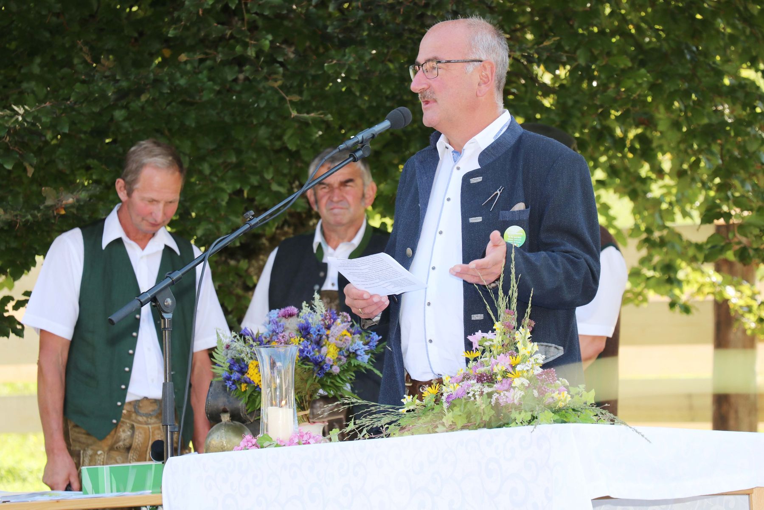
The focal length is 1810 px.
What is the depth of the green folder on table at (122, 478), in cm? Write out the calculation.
Opposite edges: (80, 478), (162, 477)
True size across the view ≈ 25.2 cm
Size in pixels = sqrt((162 - 80)^2 + (478 - 477)^2) = 82 px
Distance = focal length * true size / size in pixels = 1810 * 25.2 / 82 = 556.2 cm
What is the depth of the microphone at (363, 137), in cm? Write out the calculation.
Opposite edges: (340, 150), (409, 110)
True size across the view ≈ 26.4 cm
Size in pixels = sqrt((409 - 340)^2 + (150 - 110)^2) = 80 px
Distance = focal length * true size / size in pixels = 1810 * 26.4 / 80 = 597.3 cm
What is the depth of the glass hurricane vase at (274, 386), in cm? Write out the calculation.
Opposite edges: (276, 345), (276, 439)
True size across the view ≈ 27.7 cm
Size in pixels = 439 - 345 = 94 px
Distance = focal length * true size / size in pixels = 1810 * 27.7 / 94 = 533.4 cm
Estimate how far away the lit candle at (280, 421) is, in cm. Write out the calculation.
Opposite edges: (280, 407), (280, 439)
True size across the view ≈ 9.3 cm
Size in pixels = 439 - 407 = 32 px
Distance = focal length * true size / size in pixels = 1810 * 9.3 / 32 = 526.0 cm
